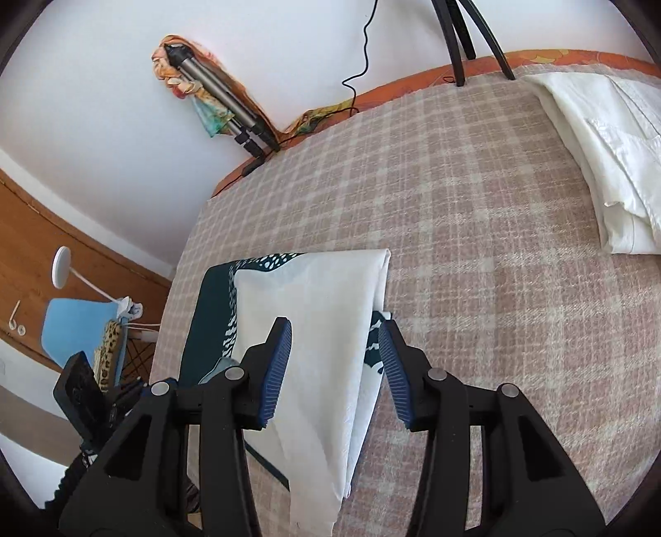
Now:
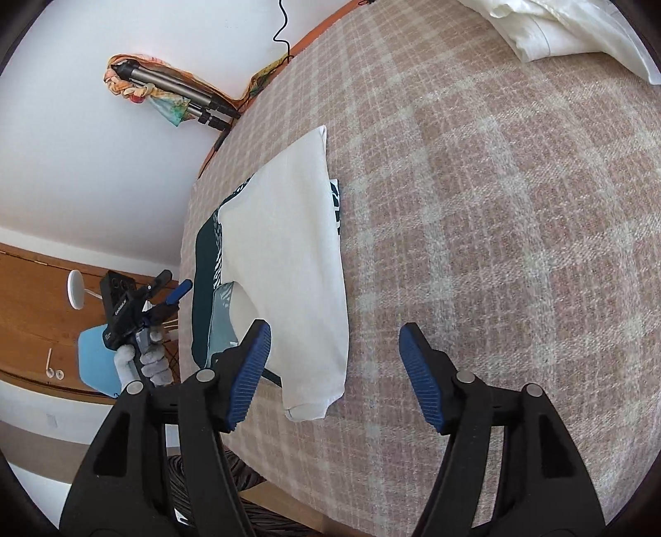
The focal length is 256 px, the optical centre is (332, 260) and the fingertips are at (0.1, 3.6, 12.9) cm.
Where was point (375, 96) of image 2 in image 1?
[457, 225]
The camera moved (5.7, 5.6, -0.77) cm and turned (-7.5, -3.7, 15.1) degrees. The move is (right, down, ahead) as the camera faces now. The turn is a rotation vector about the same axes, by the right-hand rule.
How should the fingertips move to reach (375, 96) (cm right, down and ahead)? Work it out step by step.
Same point in image 1: (457, 225)
Lens distortion: noticeable, but triangulation still works here
Corrected for the turn = (457, 225) rotated by (7.5, 3.7, -15.1) degrees = (464, 152)
Disparity in x = 464 − 375 = 89 px
Pixels from centre = 464 − 332 = 132 px
Depth = (focal length × move right − pixels from centre × move ahead) / disparity = (256 × 5.7 − 132 × (-0.77)) / 89 = (1459.2 − (-101.64)) / 89 = 1560.84 / 89 = 17.5 cm
Right of the camera ≈ 3.5 cm
Down from the camera ≈ -13.5 cm
From the fingertips = (right, down, depth) − fingertips = (3.5, -13.5, 17.5) − (0.1, 3.6, 12.9) = (3.4, -17.1, 4.6) cm
Between the fingers? no
